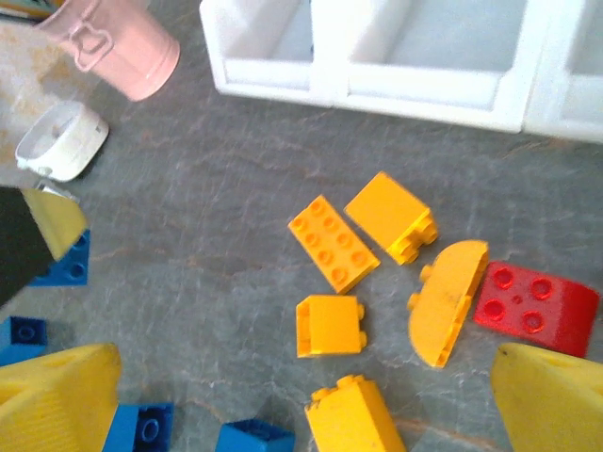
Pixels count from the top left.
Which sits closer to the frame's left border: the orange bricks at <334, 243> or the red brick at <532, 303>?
the orange bricks
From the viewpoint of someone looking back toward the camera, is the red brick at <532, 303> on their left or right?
left
